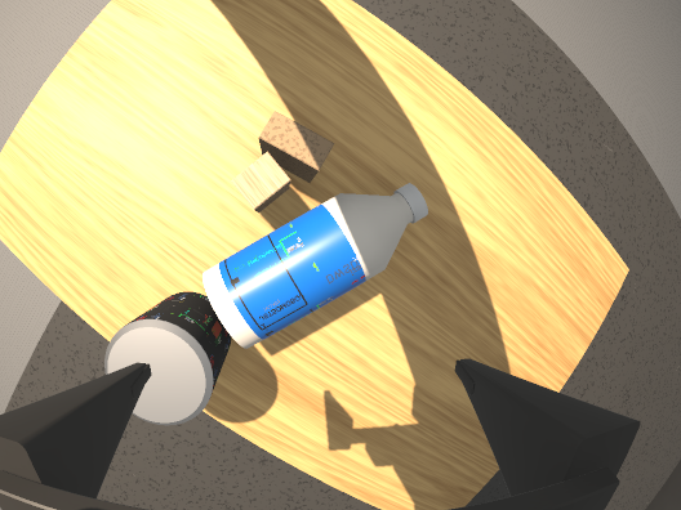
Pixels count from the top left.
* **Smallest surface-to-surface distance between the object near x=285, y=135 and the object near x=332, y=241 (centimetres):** 2.0
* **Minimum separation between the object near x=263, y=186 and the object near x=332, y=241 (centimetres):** 1.9
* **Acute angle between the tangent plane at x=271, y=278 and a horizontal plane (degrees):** 12
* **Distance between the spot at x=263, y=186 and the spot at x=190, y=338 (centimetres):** 11.2
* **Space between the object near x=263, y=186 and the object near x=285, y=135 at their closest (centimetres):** 0.4
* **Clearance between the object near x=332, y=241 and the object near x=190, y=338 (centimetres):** 0.9
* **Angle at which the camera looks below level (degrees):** 80
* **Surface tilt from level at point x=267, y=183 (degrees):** 0
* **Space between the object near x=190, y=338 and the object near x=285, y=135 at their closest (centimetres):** 12.8
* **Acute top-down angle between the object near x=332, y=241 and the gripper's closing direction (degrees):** 29
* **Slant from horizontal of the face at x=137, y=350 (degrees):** 0
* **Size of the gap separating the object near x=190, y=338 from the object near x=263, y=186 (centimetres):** 8.4
